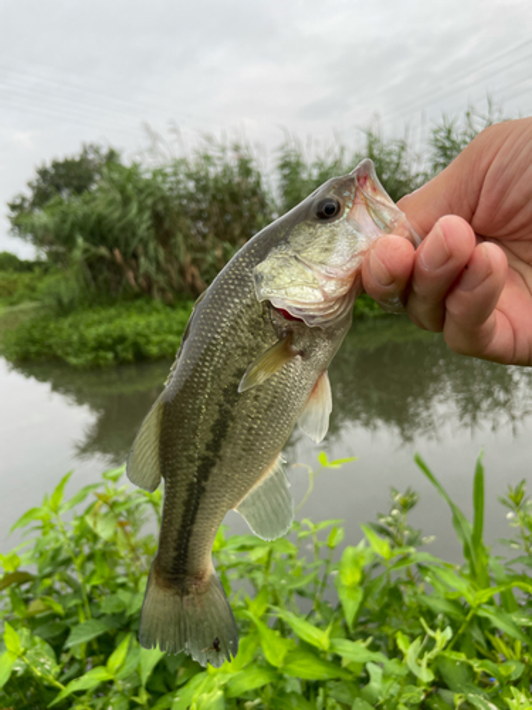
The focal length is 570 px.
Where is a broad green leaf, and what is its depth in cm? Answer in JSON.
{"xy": [456, 513], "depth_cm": 71.6}
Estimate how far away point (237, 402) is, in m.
0.524
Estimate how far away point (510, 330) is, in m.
0.628
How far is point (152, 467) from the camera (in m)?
0.549
